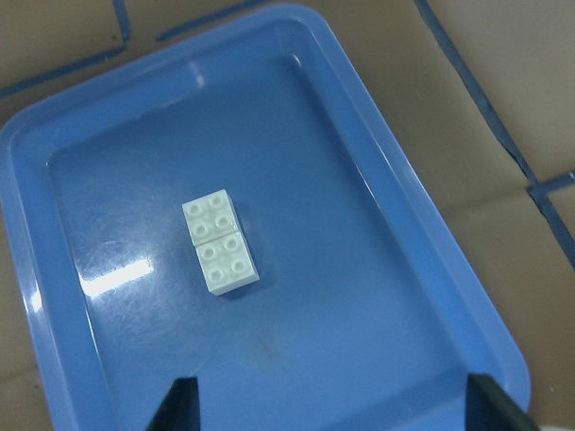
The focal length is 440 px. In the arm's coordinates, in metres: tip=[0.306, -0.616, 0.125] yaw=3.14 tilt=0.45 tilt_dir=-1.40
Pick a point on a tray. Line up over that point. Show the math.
Tray: pixel (346, 352)
Where the gripper would land: (334, 386)
Error right in the image ≈ 0.009 m
Error up in the image ≈ 0.021 m
Image right, in the arm's axes = (cos(yaw), sin(yaw)) = (cos(3.14), sin(3.14)) = (-1.000, 0.002)
Image up, in the arm's axes = (-sin(yaw), cos(yaw)) = (-0.002, -1.000)
Move = error right × image right + error up × image up = 0.009 × (-1.000, 0.002) + 0.021 × (-0.002, -1.000) = (-0.009, -0.021) m
Goal = tip + move = (0.306, -0.616) + (-0.009, -0.021) = (0.297, -0.637) m
Length of the move = √((-0.009)² + (-0.021)²) = 0.023 m
Lined up already (within 0.02 m)? 0.023 ≥ 0.02, so no
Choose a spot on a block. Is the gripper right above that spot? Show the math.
Block: pixel (225, 259)
Where the gripper would land: (334, 386)
Error right in the image ≈ -0.067 m
Error up in the image ≈ 0.079 m
Image right, in the arm's axes = (cos(yaw), sin(yaw)) = (cos(3.14), sin(3.14)) = (-1.000, 0.002)
Image up, in the arm's axes = (-sin(yaw), cos(yaw)) = (-0.002, -1.000)
Move = error right × image right + error up × image up = -0.067 × (-1.000, 0.002) + 0.079 × (-0.002, -1.000) = (0.067, -0.079) m
Goal = tip + move = (0.306, -0.616) + (0.067, -0.079) = (0.373, -0.695) m
Length of the move = √(0.067² + (-0.079)²) = 0.104 m
Lined up (within 0.02 m)? 0.104 ≥ 0.02, so no
